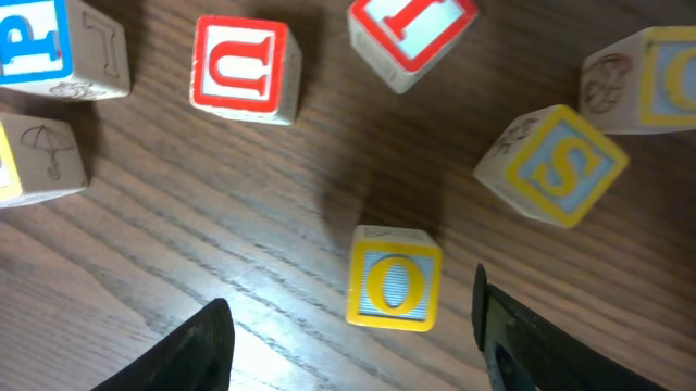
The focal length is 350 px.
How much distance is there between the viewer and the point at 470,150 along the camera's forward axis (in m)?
0.143

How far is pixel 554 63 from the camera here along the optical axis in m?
0.139

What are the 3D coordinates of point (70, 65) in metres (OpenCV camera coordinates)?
(-0.092, -0.043, 0.118)

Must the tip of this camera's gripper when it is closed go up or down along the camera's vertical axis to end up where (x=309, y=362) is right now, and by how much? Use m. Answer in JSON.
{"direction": "down", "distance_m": 0.038}

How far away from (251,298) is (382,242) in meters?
0.069

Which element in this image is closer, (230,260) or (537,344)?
(537,344)

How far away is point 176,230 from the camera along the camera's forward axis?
0.151 meters

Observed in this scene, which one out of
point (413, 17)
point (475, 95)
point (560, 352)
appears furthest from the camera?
point (475, 95)

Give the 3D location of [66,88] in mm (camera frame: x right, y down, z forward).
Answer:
(-102, -39, 128)

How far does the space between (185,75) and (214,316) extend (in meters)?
0.107

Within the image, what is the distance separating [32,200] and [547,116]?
0.636 ft

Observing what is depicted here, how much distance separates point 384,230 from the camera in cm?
13.6

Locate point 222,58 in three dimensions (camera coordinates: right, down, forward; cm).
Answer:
(-4.0, -4.5, 11.5)

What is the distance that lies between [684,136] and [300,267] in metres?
0.163

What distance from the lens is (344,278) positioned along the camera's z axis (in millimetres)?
149

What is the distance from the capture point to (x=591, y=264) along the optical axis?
0.472 ft

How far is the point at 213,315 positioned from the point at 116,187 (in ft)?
0.335

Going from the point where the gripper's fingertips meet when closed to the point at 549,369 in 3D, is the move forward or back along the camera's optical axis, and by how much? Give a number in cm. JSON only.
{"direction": "back", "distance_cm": 3.4}

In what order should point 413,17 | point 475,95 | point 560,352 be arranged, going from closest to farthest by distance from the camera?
point 560,352, point 413,17, point 475,95

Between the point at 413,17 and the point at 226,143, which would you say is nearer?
the point at 413,17

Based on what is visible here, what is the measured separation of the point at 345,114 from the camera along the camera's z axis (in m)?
0.144

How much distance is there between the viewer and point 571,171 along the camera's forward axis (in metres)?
0.112

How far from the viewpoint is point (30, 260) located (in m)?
0.155

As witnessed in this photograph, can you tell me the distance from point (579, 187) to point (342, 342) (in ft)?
0.355

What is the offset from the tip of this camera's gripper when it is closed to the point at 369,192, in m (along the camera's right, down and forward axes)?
(0.011, -0.035, 0.051)

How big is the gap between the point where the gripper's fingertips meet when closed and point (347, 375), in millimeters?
72

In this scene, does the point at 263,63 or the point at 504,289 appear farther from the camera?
the point at 504,289
